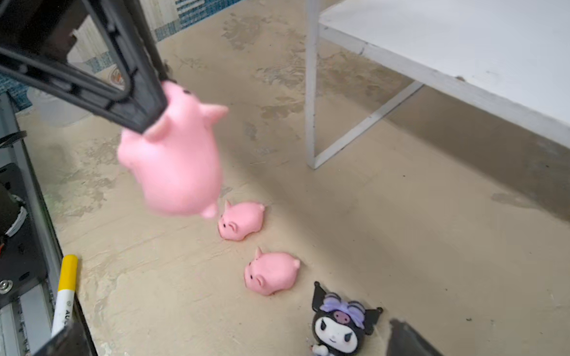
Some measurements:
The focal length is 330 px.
Of the pair the black-purple eared figurine at (x=338, y=336) and pixel (x=243, y=235), the one farther out is pixel (x=243, y=235).
The distance from the camera to pixel (x=478, y=298) is 292 mm.
Comparing how far pixel (x=307, y=313) and pixel (x=157, y=108) are from the camera, the farther is pixel (x=307, y=313).
Relative to the camera, pixel (x=474, y=235) sits at a depth of 325 mm.
Seen from the camera, pixel (x=324, y=331) lies at a depth of 249 mm.
The distance separating the black-purple eared figurine at (x=338, y=336) and pixel (x=324, y=331) is roughly 10 mm.
The z-distance from the camera to pixel (x=189, y=148) is 109 mm.
